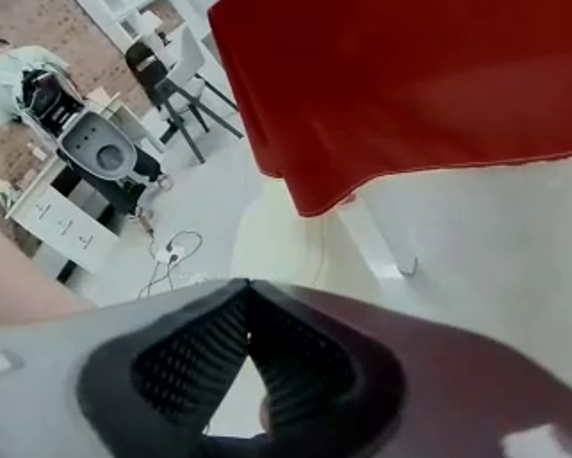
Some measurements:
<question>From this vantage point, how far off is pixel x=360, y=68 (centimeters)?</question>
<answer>23.6 centimeters</answer>
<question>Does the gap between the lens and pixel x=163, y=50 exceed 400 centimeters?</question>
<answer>no</answer>
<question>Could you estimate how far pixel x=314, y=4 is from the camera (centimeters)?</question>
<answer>19.3 centimeters</answer>
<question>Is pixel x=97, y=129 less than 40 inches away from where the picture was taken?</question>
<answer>no</answer>
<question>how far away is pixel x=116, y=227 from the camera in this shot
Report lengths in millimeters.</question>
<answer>1961 millimeters</answer>
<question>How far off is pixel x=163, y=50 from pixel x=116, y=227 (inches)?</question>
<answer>62.4 inches</answer>
